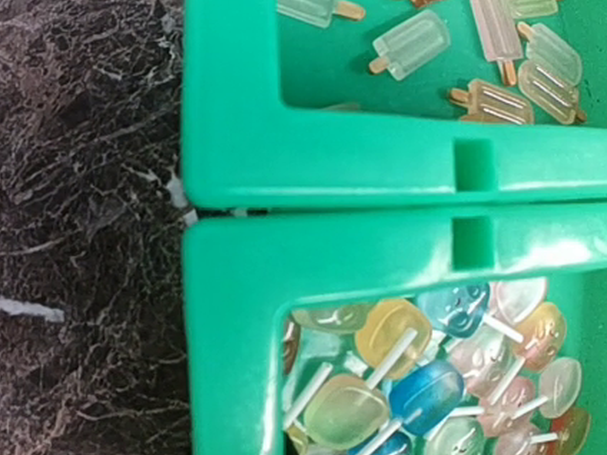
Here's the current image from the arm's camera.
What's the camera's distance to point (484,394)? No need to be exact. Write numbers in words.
Fifteen centimetres
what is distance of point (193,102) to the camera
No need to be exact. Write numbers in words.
Five centimetres
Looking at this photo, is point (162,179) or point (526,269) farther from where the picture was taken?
Point (162,179)
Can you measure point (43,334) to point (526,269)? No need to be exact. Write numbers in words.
Fourteen centimetres
